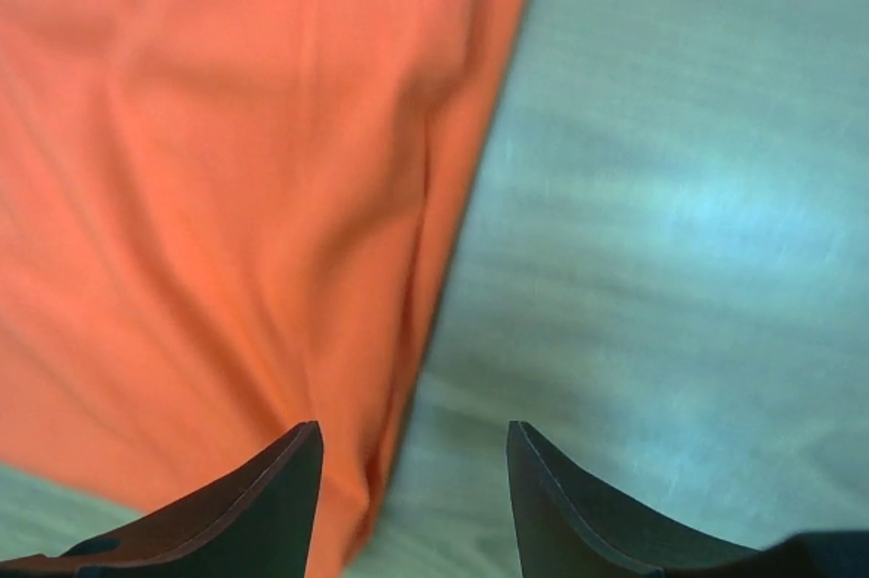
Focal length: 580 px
**In 3D, how far are the fingertips from the orange fabric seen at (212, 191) in centimetres? No need to be exact.**
11 centimeters.

